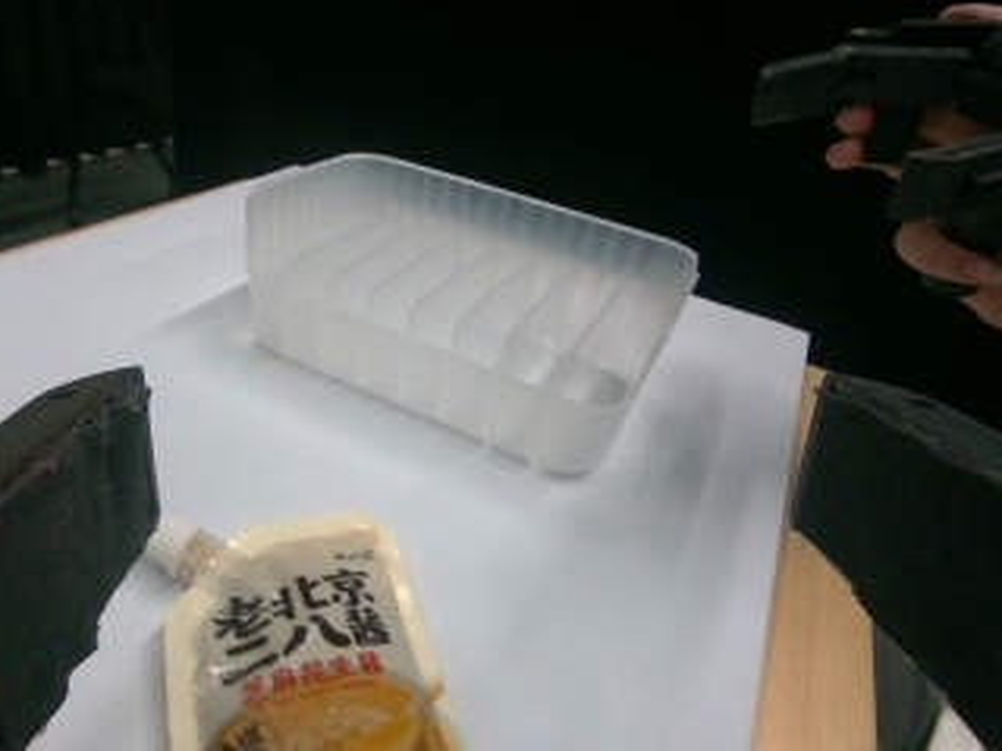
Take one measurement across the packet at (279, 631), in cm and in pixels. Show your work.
Actual size ≈ 9.2 cm
Edge pixels: (164, 631), (425, 631)
Size in the image = 425 - 164 = 261 px
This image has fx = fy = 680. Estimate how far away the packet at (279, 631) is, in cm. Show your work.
Depth = focal length × actual size / size in the image = 680 × 9.2 / 261 = 24.0 cm
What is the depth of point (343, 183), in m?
0.447
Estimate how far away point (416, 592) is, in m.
0.276
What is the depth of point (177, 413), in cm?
34.9
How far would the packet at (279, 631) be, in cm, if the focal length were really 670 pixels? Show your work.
Depth = focal length × actual size / size in the image = 670 × 9.2 / 261 = 23.6 cm
